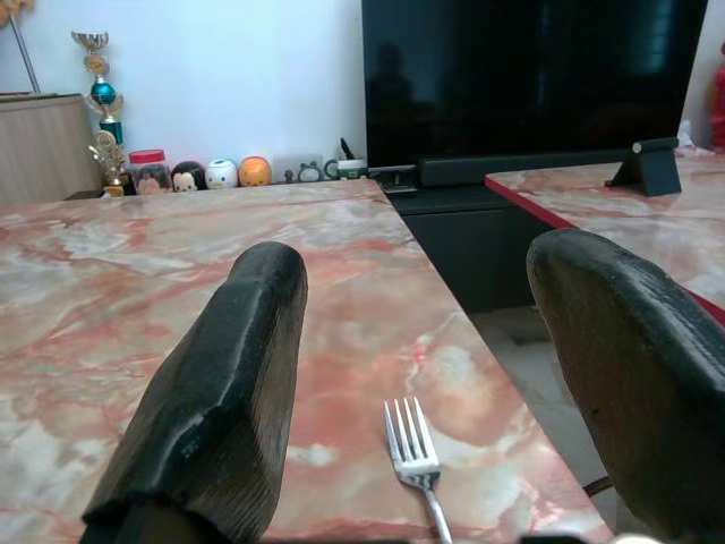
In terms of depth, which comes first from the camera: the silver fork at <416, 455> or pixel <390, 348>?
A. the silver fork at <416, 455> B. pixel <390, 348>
A.
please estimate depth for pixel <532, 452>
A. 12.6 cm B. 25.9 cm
B.
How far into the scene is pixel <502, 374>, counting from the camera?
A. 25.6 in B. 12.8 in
B.
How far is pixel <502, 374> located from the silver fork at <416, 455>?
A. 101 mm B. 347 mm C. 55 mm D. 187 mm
A.
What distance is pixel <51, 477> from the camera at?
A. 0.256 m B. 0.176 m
A.
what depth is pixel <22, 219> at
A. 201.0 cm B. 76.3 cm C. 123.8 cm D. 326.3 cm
B.
